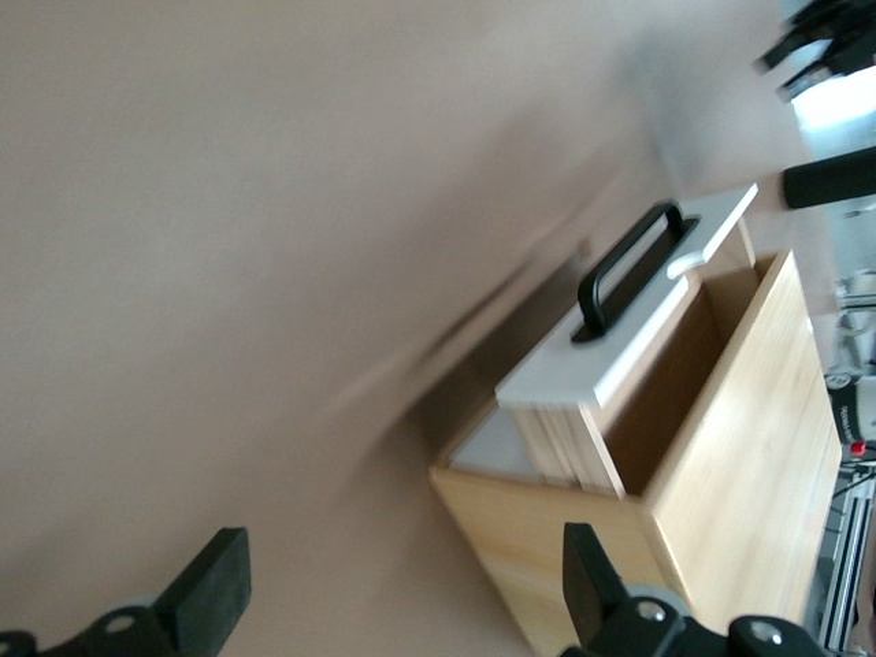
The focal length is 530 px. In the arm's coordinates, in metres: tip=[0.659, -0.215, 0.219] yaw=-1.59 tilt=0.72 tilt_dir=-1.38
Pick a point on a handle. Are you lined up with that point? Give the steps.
Handle: at (600, 314)
Spot straight below the gripper: (194, 449)
Gap right in the picture ≈ 0.217 m
Gap up in the picture ≈ 0.083 m
Picture right, in the arm's axes = (cos(yaw), sin(yaw)) = (cos(-1.59), sin(-1.59)) = (-0.019, -1.000)
Picture up, in the arm's axes = (-sin(yaw), cos(yaw)) = (1.000, -0.019)
Move = gap right × picture right + gap up × picture up = 0.217 × (-0.019, -1.000) + 0.083 × (1.000, -0.019) = (0.079, -0.219) m
New position = tip + move = (0.659, -0.215) + (0.079, -0.219) = (0.738, -0.434) m
Distance to move = √(0.079² + (-0.219)²) = 0.233 m
Lined up (within 0.02 m)? 0.233 ≥ 0.02, so no
